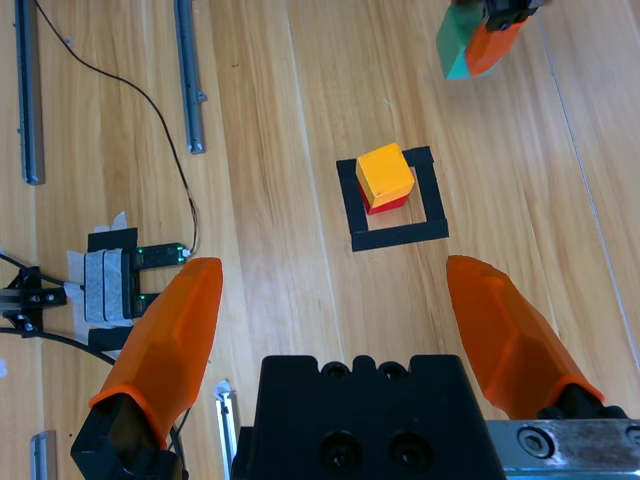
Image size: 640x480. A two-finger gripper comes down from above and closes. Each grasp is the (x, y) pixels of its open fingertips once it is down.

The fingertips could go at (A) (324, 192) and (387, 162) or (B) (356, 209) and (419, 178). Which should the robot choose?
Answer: B

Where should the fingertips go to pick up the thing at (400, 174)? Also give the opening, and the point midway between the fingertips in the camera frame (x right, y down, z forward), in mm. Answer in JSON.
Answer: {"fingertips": [[352, 194], [411, 168]], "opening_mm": 61, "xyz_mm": [59, -63, 372]}

